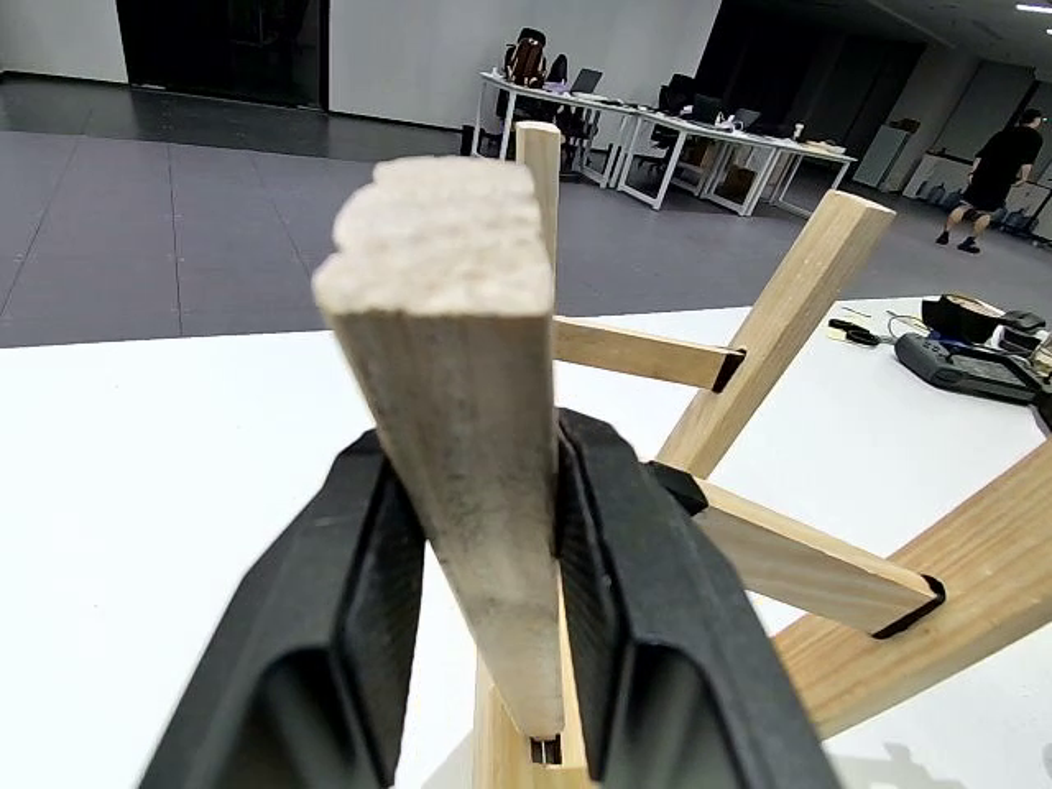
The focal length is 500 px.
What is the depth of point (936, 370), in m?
0.653
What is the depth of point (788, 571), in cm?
15.8
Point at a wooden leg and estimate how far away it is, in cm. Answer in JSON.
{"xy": [845, 229], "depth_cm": 15.4}
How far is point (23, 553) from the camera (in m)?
0.249
